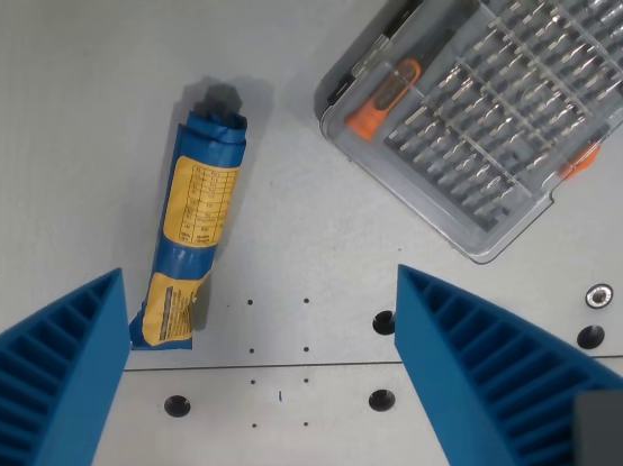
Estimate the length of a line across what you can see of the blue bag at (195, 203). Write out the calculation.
Physical size ≈ 14.9 cm
Edges: (160, 348), (219, 106)
Size in the image = √((219 − 160)² + (348 − 106)²) = 249 px
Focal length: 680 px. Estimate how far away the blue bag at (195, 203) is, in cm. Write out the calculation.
Distance from the camera = focal length × physical size / size in the image = 680 × 14.9 / 249 = 40.7 cm
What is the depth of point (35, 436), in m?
0.105
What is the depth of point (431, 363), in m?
0.133
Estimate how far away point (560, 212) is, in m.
0.413
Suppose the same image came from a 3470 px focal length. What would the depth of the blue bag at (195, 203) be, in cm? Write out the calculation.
Distance from the camera = focal length × physical size / size in the image = 3470 × 14.9 / 249 = 207.6 cm
